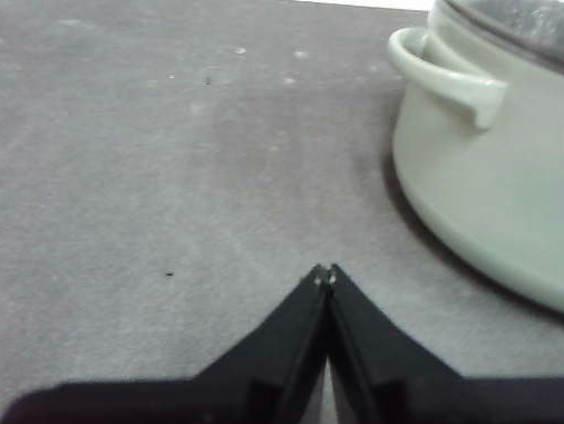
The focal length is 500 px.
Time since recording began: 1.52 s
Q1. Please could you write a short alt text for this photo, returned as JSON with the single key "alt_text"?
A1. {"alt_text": "A pale green pot on a mottled grey surface, with dark gripper fingers in the foreground."}

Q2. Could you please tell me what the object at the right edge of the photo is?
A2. It is a pale green pot with a loop-shaped handle on its side.

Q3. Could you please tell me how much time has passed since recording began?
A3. 1.52 seconds have passed since recording began.

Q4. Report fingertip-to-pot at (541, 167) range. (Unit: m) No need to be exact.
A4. 0.14 m from the fingertips.

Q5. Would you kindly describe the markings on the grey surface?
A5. Mottled grey with small dark and pale specks

